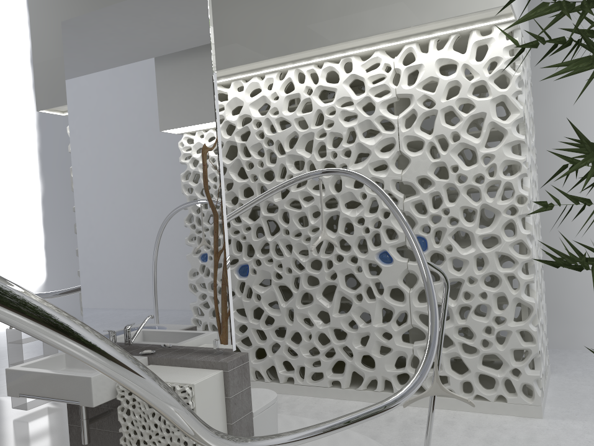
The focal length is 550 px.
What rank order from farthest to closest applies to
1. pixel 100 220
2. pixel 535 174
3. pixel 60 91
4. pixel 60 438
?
pixel 60 91 > pixel 535 174 > pixel 60 438 > pixel 100 220

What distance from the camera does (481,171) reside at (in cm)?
444

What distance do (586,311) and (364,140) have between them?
3387 millimetres

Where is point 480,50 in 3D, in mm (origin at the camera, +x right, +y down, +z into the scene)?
(1671, -1572, 5028)

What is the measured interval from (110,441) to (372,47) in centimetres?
364

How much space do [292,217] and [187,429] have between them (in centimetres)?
386

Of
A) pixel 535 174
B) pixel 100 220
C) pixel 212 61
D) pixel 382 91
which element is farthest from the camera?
pixel 535 174

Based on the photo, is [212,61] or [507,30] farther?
[507,30]

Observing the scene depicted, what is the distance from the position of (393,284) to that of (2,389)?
464 cm

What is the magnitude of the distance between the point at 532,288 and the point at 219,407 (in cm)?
287

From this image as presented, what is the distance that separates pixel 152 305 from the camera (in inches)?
124

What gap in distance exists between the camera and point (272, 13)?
15.8 ft

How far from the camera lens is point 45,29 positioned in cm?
613

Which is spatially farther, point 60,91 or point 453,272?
point 60,91

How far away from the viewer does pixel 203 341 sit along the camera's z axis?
2980mm

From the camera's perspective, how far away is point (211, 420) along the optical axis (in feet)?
8.75

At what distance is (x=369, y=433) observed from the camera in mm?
4255

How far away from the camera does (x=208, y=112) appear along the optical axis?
291 cm

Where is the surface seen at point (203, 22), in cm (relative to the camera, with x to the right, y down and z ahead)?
(-49, -106, 290)

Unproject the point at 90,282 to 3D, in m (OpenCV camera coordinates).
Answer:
(-1.26, 0.37, 3.36)

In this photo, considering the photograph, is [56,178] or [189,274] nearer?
[189,274]

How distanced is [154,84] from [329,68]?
7.67ft

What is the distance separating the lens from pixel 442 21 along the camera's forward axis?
4.33 meters
